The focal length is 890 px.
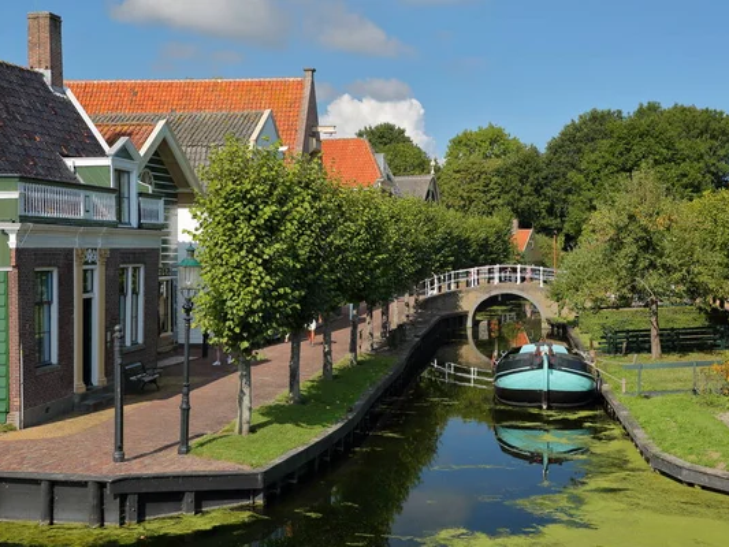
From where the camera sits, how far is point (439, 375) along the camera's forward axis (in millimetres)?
37743

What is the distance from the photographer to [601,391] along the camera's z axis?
29415 millimetres

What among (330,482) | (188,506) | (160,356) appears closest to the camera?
(188,506)

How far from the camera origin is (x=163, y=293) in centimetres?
3269

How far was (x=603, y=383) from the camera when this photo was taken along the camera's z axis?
96.3 feet

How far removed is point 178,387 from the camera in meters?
25.2

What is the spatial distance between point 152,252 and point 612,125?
5795 cm

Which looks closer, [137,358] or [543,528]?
[543,528]

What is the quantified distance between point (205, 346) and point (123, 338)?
23.5 ft

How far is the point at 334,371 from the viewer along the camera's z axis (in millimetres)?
29031

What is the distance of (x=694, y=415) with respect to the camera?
22253 millimetres

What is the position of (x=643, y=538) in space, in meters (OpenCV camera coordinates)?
(4.92, 4.66, 15.59)

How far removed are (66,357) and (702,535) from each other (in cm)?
1454

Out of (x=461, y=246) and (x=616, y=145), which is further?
(x=616, y=145)

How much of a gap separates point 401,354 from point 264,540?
2011cm

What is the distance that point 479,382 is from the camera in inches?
1404

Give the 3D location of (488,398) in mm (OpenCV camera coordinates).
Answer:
(4455, 4479, 31741)

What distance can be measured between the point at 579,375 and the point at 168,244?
1552cm

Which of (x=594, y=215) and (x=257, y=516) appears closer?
(x=257, y=516)

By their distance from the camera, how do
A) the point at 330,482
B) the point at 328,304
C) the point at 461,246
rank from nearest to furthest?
the point at 330,482
the point at 328,304
the point at 461,246

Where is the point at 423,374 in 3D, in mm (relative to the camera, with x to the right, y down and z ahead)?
(2535, 4332, 38251)

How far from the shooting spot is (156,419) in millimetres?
20753

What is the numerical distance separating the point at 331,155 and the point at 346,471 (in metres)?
43.6
